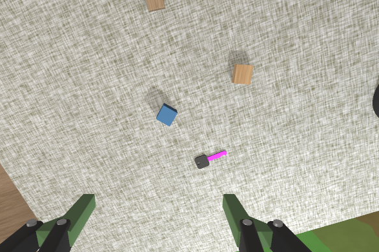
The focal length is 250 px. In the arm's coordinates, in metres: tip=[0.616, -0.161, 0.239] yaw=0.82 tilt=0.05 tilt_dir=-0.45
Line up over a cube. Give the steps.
Cube: at (167, 115)
Going straight down, the gripper lands at: (165, 117)
Gap right in the picture ≈ 0.002 m
Gap up in the picture ≈ 0.003 m
Picture right, in the arm's axes = (cos(yaw), sin(yaw)) = (cos(0.82), sin(0.82)) = (0.682, 0.731)
Picture up, in the arm's axes = (-sin(yaw), cos(yaw)) = (-0.731, 0.682)
Move = gap right * picture right + gap up * picture up = 0.002 * (0.682, 0.731) + 0.003 * (-0.731, 0.682) = (-0.001, 0.004) m
New position = tip + move = (0.616, -0.161) + (-0.001, 0.004) = (0.615, -0.157) m
Length of the move = sqrt((-0.001)^2 + 0.004^2) = 0.004 m
Lined up to begin with (within 0.02 m)? 0.004 < 0.02, so yes
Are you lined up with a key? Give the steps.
Key: at (206, 159)
Going straight down, the gripper lands at: (165, 117)
Gap right in the picture ≈ 0.068 m
Gap up in the picture ≈ -0.077 m
Picture right, in the arm's axes = (cos(yaw), sin(yaw)) = (cos(0.82), sin(0.82)) = (0.682, 0.731)
Picture up, in the arm's axes = (-sin(yaw), cos(yaw)) = (-0.731, 0.682)
Move = gap right * picture right + gap up * picture up = 0.068 * (0.682, 0.731) + (-0.077) * (-0.731, 0.682) = (0.103, -0.003) m
New position = tip + move = (0.616, -0.161) + (0.103, -0.003) = (0.719, -0.164) m
Length of the move = sqrt(0.103^2 + (-0.003)^2) = 0.103 m
Lined up (within 0.02 m)? 0.103 >= 0.02, so no
